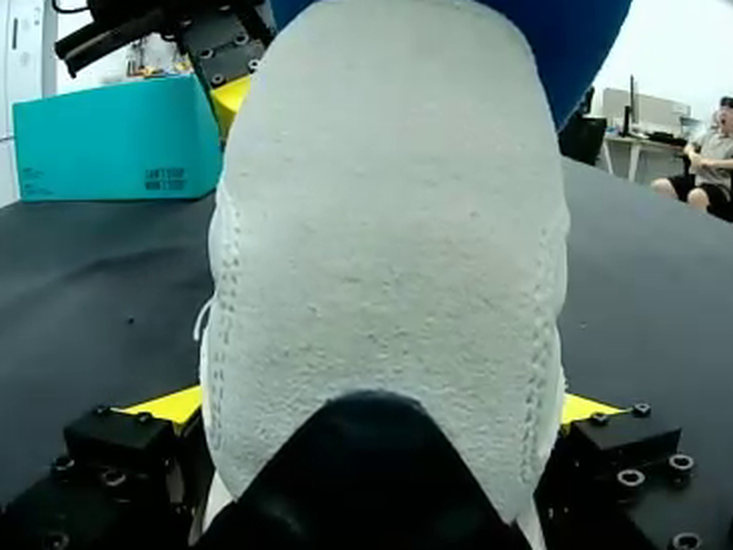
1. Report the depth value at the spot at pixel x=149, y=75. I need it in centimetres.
290 centimetres
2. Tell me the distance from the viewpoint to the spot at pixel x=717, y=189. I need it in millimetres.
1932 millimetres
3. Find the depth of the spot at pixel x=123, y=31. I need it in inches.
5 inches
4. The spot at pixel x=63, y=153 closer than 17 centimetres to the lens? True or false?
false
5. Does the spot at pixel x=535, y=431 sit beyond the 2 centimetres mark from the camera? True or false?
true
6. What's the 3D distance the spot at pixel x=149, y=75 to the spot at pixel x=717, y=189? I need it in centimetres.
430 centimetres
